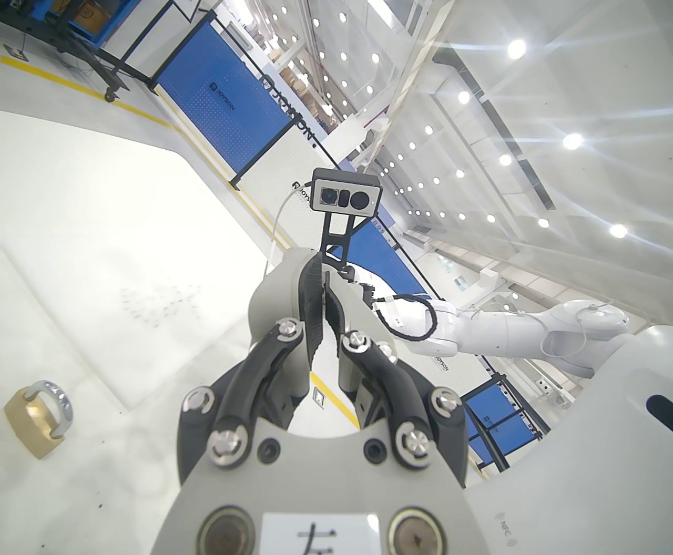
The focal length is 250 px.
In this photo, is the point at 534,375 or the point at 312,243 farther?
the point at 534,375

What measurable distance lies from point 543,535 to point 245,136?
11.543 feet

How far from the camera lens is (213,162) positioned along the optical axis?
3.003 m

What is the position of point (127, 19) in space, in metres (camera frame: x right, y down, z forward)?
(-1.758, -2.283, 1.931)

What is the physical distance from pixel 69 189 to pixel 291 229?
118.91 inches

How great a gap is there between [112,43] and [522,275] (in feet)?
26.797

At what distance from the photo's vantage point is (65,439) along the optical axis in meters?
0.174

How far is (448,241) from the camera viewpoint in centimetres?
753.8

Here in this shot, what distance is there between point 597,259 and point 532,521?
6.797m

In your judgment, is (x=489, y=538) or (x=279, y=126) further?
(x=279, y=126)

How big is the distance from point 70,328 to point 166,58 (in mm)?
3764

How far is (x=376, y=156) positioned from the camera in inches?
304.48

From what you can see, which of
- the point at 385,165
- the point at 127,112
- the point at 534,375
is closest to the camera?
the point at 127,112

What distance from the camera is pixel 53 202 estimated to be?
27.3 centimetres

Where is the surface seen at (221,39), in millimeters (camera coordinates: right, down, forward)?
(-1144, -2586, 2548)

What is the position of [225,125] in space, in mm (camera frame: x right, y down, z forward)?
(-1182, -1787, 2861)

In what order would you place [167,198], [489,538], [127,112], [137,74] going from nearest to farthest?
[489,538] → [167,198] → [127,112] → [137,74]

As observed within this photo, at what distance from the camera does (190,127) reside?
2.887 meters

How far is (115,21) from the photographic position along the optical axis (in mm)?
1797

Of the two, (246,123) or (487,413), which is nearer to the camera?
(246,123)

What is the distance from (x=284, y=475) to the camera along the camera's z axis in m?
0.056

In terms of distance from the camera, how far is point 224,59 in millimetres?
2621

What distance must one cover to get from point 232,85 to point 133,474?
11.645 ft
